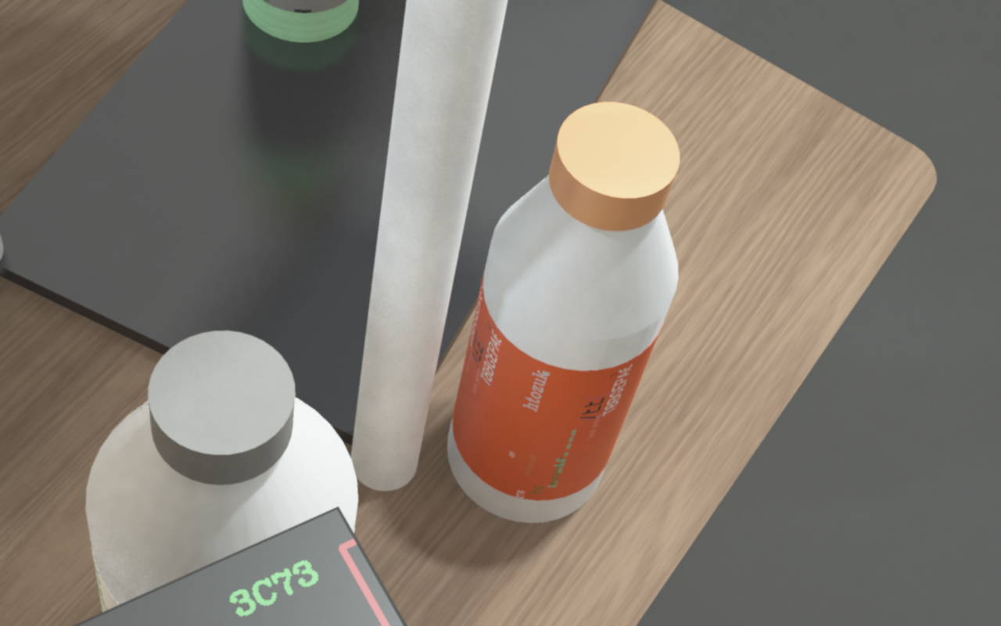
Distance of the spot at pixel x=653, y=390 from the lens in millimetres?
522
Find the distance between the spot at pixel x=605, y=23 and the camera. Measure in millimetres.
607
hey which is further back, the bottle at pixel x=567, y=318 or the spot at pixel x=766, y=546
spot at pixel x=766, y=546
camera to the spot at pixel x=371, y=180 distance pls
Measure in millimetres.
548
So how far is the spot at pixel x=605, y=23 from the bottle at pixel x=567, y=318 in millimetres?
236
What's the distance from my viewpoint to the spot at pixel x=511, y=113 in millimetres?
574
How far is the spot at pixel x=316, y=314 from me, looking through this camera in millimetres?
513
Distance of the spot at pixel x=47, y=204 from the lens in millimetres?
523
